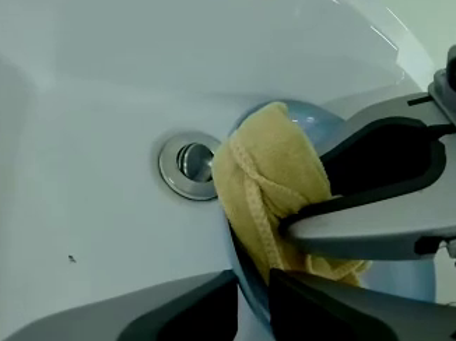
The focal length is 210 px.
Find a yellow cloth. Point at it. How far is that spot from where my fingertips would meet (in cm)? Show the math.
Where the fingertips would meet: pixel (264, 262), depth ~ 11.0 cm
Yellow cloth: pixel (267, 169), depth ~ 10.0 cm
Forward = object depth - fingertip depth = 10.0 - 11.0 = -1.0 cm
Right of the fingertips ~ 0.0 cm
Down from the fingertips ~ -5.1 cm
Distance = sqrt(forward**2 + right**2 + down**2) = sqrt((-1.0)**2 + 0.0**2 + (-5.1)**2) = 5.2 cm
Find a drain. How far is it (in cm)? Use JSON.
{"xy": [186, 157], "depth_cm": 15.8}
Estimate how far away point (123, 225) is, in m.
0.12
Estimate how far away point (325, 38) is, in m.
0.18
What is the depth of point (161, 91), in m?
0.17
